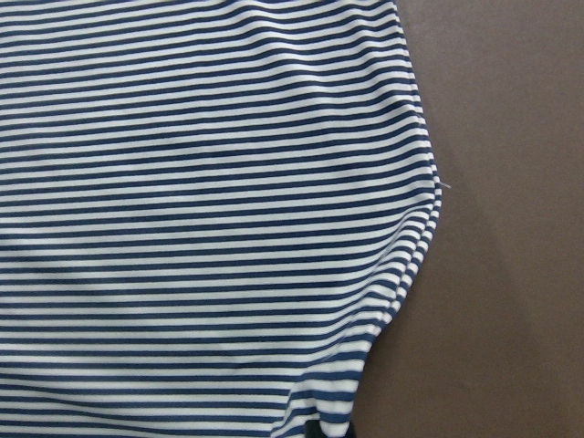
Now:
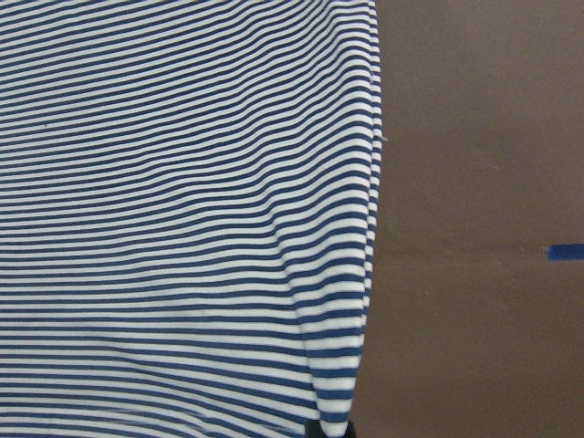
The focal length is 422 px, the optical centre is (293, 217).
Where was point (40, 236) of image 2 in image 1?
out of view
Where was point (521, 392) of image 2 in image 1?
out of view
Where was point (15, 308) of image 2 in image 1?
out of view
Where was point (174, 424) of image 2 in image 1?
out of view
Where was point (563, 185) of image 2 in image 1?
out of view
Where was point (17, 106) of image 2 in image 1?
out of view
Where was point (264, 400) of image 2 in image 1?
out of view
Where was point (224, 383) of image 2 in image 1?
out of view
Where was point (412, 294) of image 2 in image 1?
out of view
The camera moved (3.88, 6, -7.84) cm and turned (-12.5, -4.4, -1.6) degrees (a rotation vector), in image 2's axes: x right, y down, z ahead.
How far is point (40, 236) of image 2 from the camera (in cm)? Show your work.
In image 1: out of view, so can't triangulate
Estimated depth ~ 27.1 cm
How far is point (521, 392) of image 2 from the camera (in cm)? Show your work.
In image 1: out of view, so can't triangulate
Estimated depth ~ 28.1 cm
